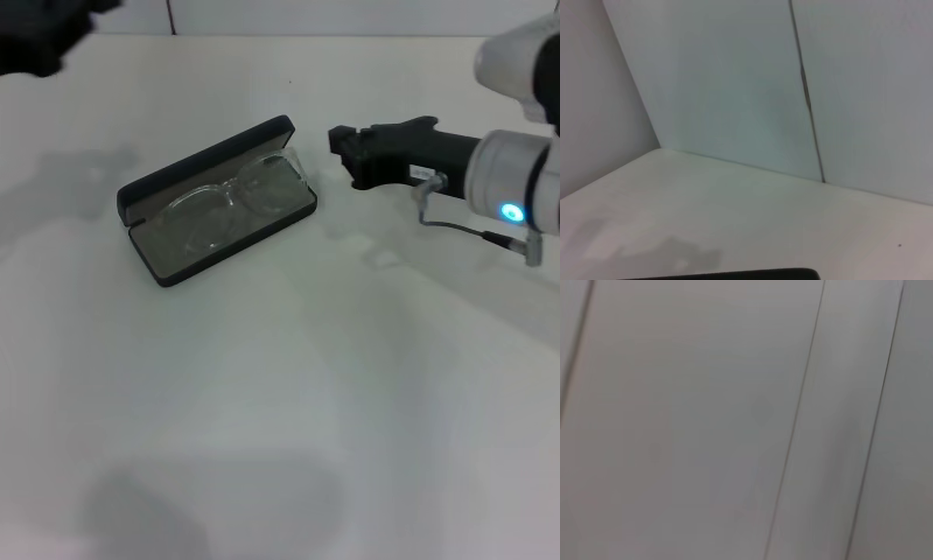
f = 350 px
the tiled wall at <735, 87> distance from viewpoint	49 cm
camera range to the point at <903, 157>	37 cm
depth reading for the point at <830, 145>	43 cm
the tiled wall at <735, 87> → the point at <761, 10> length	12 cm
